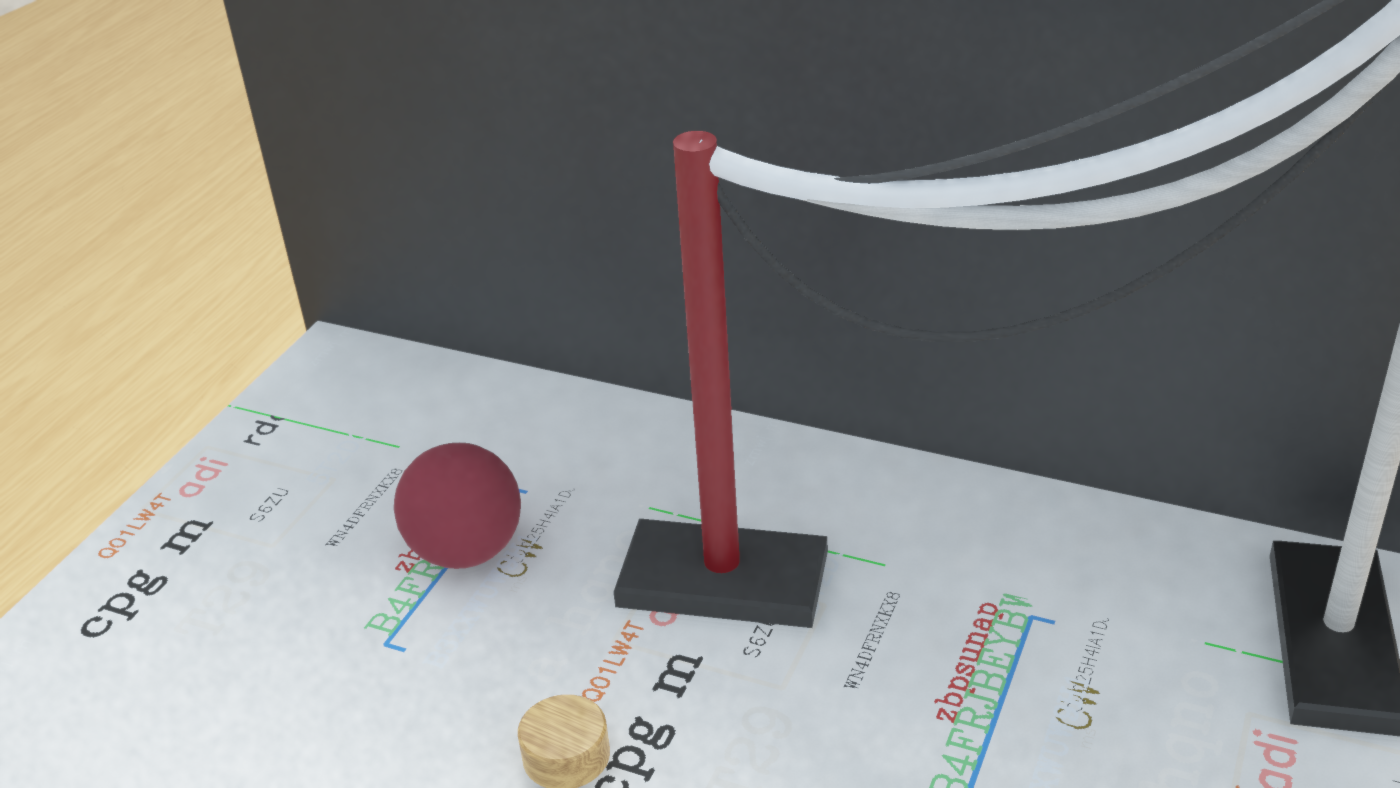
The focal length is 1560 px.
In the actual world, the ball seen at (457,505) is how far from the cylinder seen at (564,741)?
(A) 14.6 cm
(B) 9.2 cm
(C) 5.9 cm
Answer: (A)
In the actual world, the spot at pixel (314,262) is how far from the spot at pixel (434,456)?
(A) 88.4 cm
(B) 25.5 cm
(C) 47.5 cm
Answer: (B)
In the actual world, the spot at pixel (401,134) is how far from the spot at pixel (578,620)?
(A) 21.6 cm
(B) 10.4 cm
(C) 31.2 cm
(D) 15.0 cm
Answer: (C)
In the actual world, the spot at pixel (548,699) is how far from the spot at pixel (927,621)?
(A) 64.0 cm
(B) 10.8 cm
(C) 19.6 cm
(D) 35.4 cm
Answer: (C)
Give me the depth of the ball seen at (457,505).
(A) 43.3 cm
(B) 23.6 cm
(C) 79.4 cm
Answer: (C)
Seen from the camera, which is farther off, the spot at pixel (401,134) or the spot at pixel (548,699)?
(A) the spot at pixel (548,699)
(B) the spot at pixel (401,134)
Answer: (B)
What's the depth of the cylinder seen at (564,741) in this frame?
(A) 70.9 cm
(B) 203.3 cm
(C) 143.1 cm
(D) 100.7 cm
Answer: (A)
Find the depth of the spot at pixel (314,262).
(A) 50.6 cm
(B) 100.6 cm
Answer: (B)
